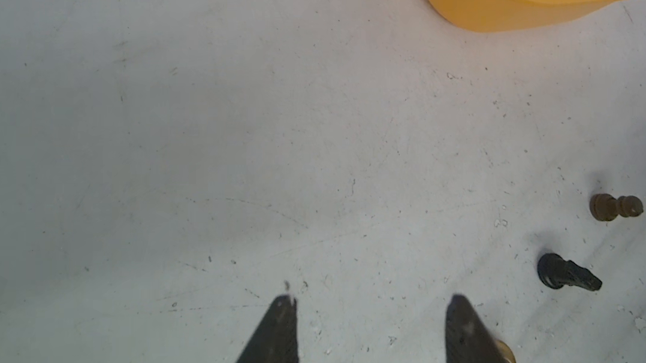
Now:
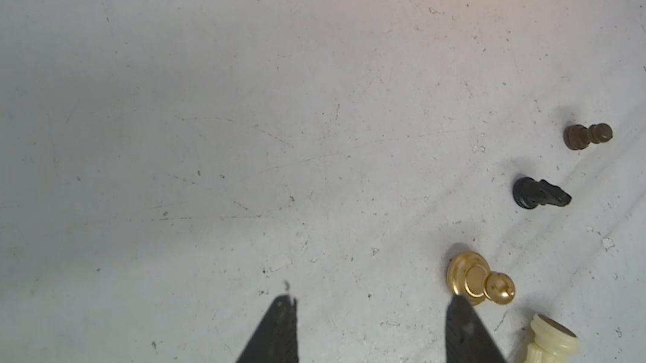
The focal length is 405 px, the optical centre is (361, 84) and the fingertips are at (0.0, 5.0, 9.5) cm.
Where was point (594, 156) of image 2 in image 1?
[622, 226]
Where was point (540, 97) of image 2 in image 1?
[563, 164]
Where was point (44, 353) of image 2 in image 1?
out of view
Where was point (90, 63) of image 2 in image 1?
[102, 145]
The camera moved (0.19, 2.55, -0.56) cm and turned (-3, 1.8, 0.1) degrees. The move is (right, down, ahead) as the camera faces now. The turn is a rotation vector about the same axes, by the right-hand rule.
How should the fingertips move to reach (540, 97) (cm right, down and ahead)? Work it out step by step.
Match in image 1: (563, 164)
Lens distortion: small, but non-square pixels can throw off triangulation
Depth by eye ≈ 26.5 cm
Right of the camera = (x - centre x) × depth / focal length = (540 - 361) × 26.5 / 405 = 11.7 cm
Down from the camera = (y - centre y) × depth / focal length = (97 - 84) × 26.5 / 405 = 0.9 cm
Offset = (right, down, depth) - fingertips = (11.7, 0.9, 26.5) - (0.0, 5.0, 9.5) = (11.7, -4.1, 17.0) cm
Between the fingers? no
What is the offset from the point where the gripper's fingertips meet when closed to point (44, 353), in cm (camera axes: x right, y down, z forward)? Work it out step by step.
Match in image 1: out of view, so can't triangulate
Depth by eye ≈ 15.8 cm
Right of the camera ≈ -12.5 cm
Down from the camera ≈ 9.8 cm
Offset = (right, down, depth) - fingertips = (-12.5, 9.8, 15.8) - (0.0, 5.0, 9.5) = (-12.5, 4.8, 6.3) cm
Between the fingers? no
